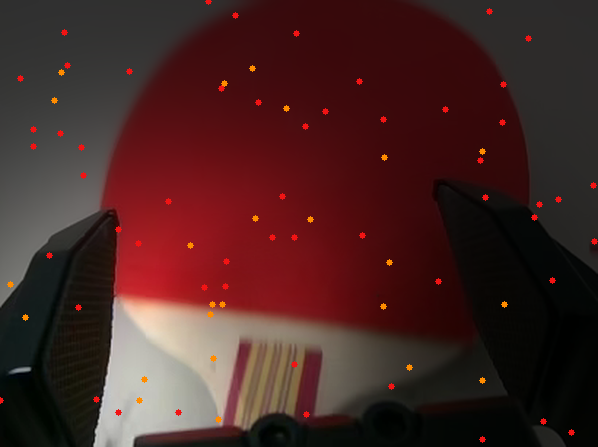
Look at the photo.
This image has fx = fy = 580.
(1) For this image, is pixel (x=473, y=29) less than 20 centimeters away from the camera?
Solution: No
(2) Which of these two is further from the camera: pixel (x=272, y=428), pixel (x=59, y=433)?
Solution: Pixel (x=59, y=433)
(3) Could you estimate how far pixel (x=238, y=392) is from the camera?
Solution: 19.2 centimeters
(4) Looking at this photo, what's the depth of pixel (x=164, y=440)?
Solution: 6.9 centimeters
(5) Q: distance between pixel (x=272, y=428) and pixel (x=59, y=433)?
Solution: 4.1 centimeters
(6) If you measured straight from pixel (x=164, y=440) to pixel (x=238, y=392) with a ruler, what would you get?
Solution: 12.7 centimeters
